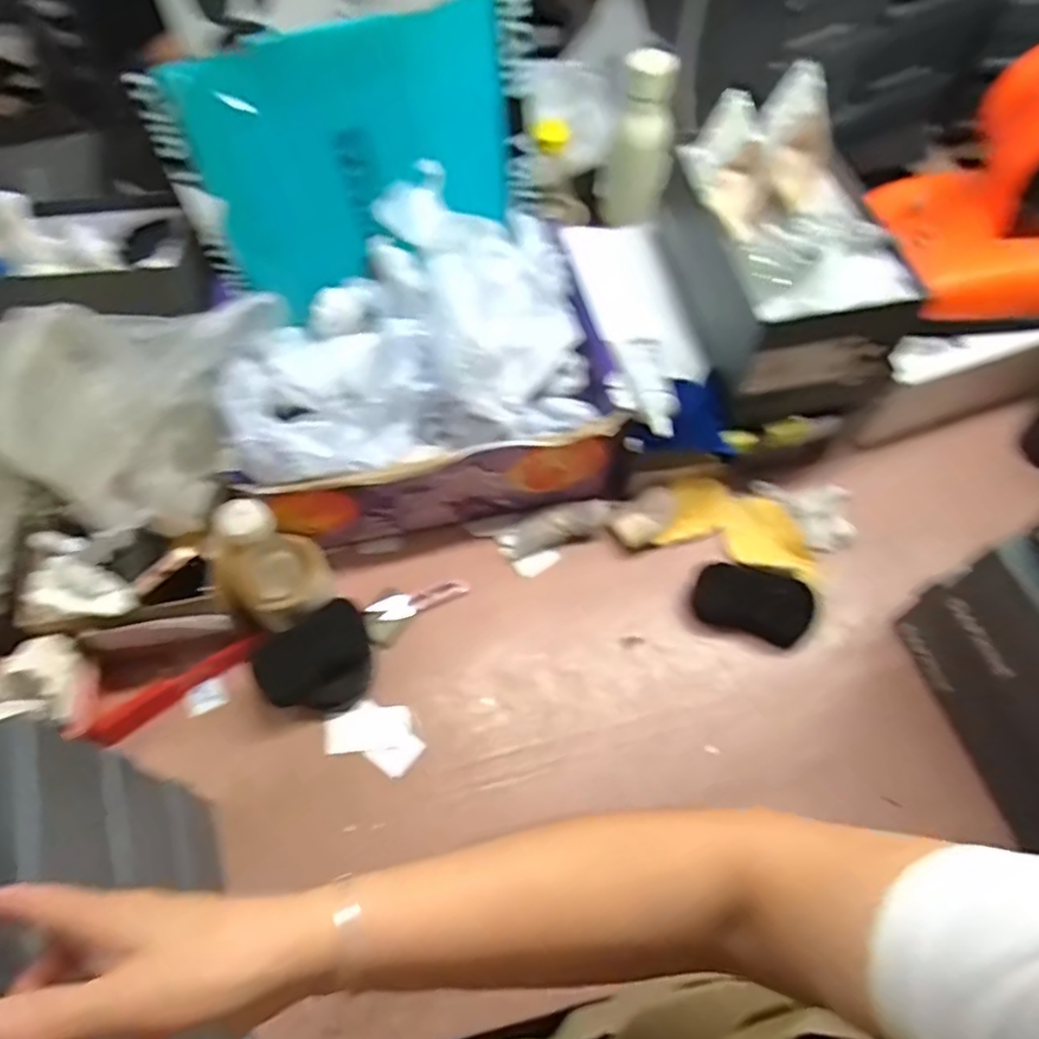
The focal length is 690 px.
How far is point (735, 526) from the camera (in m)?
0.735
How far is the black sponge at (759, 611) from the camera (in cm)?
71.7
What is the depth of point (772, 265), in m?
0.635
